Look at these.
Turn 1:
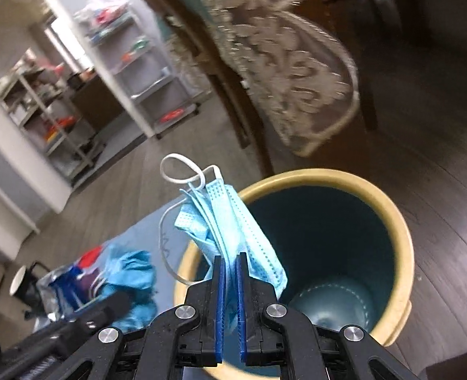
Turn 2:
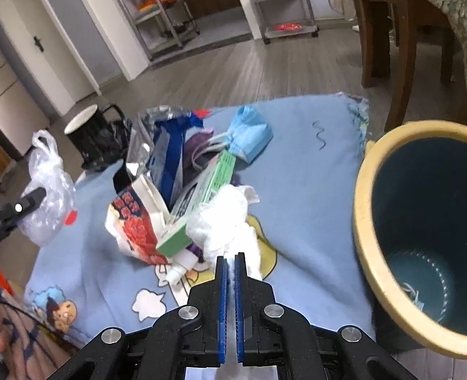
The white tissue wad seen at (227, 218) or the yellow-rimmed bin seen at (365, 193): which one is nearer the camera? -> white tissue wad
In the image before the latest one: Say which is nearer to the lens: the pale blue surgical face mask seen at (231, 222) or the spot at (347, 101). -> pale blue surgical face mask seen at (231, 222)
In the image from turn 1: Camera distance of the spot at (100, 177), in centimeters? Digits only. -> 177.7
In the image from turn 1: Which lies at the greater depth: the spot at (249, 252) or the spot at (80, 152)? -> spot at (80, 152)
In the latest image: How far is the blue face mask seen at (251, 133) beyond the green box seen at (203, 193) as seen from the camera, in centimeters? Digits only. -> 8.5
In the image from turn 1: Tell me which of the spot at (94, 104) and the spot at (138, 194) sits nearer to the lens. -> spot at (138, 194)
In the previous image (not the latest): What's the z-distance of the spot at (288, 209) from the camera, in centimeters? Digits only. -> 33.9
